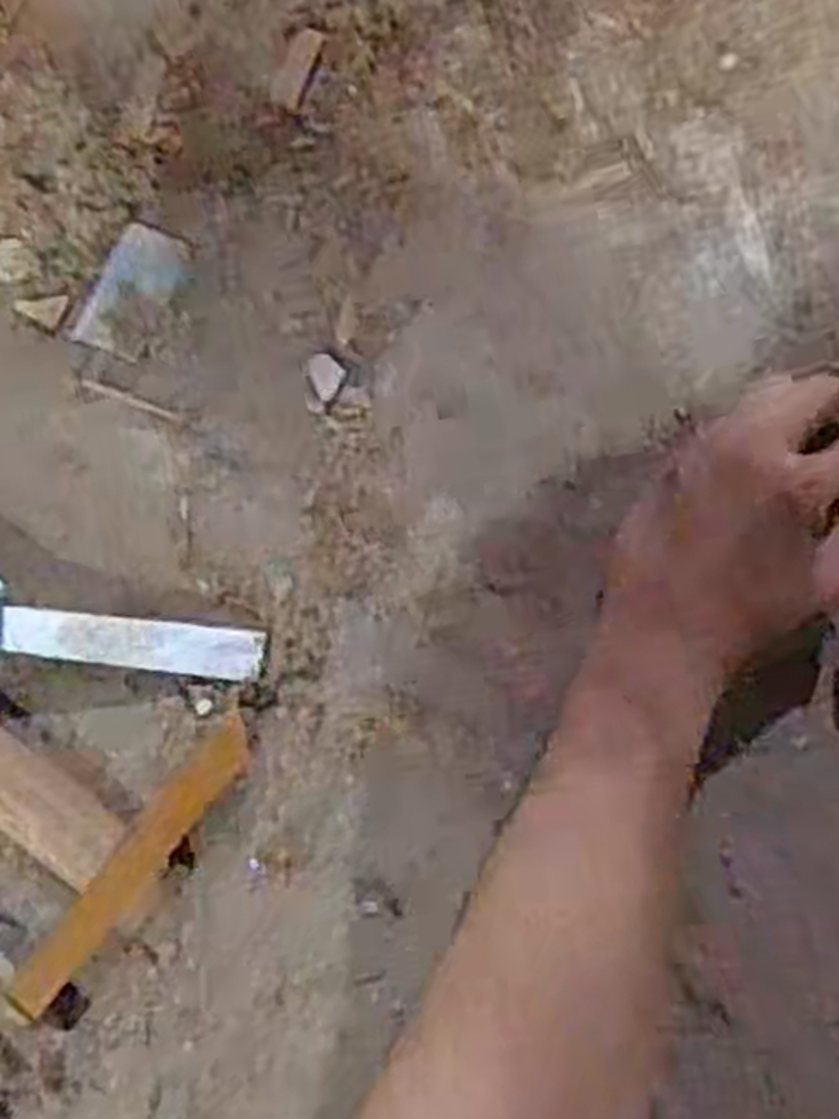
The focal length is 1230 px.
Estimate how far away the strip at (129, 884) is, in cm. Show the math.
Opposite edges: (247, 725), (18, 1012)
True size ≈ 15.4 cm
Apparent size = √((247 - 18)² + (1012 - 725)²) = 367 px
Distance = focal length × true size / apparent size = 1230 × 15.4 / 367 = 51.6 cm
